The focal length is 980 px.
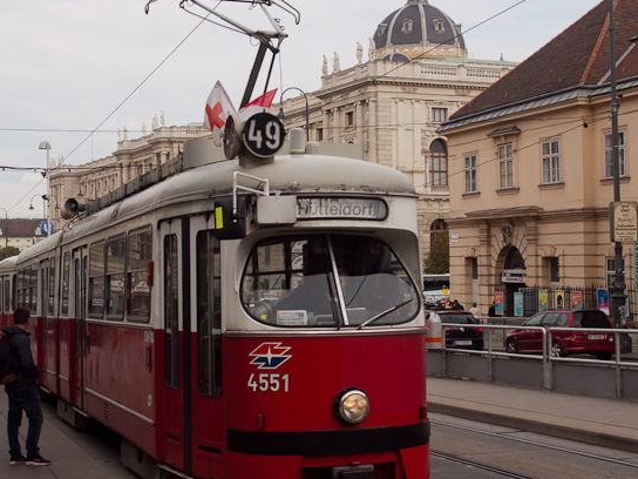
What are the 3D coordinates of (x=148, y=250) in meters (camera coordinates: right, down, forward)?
(-1.60, 0.10, 9.20)

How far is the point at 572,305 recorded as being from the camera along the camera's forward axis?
3629 cm

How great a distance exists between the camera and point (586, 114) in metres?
37.8

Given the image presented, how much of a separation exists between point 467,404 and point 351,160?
28.1 ft

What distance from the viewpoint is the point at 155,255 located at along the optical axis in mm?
8885

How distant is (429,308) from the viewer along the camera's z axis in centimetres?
4660

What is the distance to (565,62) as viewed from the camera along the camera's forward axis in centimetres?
4094

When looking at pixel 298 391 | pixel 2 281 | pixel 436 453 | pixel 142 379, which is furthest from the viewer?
pixel 2 281

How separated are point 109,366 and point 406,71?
70.6 meters

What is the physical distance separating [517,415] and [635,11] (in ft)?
105

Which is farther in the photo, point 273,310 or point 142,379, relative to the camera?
point 142,379

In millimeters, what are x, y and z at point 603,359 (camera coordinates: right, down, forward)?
(4646, 1964, 16146)

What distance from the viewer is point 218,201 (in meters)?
7.28

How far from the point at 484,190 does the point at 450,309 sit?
550 cm

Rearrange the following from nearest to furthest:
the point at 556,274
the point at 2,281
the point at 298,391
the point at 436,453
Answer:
1. the point at 298,391
2. the point at 436,453
3. the point at 2,281
4. the point at 556,274

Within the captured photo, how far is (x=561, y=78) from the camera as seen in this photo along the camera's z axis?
3981 centimetres

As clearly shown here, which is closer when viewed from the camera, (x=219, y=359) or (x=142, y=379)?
(x=219, y=359)

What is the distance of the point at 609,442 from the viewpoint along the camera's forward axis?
12171mm

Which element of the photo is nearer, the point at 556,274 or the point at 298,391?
the point at 298,391

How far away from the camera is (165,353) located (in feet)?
28.0

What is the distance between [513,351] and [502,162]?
79.2 ft

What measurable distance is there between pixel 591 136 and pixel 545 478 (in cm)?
2978

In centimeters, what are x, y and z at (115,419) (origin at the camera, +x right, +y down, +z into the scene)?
(-216, 191, 1041)
